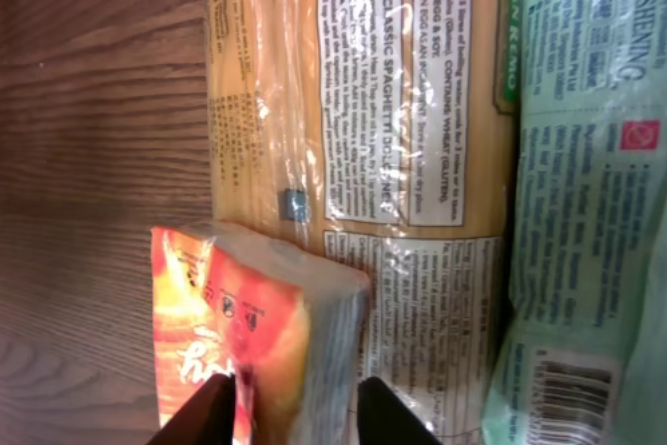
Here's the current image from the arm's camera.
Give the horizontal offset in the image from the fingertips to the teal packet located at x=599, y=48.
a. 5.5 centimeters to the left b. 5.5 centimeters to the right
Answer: b
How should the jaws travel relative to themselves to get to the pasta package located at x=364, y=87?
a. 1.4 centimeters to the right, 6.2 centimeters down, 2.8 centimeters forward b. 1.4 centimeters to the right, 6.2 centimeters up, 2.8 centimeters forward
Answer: b
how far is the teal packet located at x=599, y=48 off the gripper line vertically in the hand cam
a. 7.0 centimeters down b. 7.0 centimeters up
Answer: b
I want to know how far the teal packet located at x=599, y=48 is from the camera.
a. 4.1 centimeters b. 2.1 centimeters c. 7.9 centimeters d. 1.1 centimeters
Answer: c
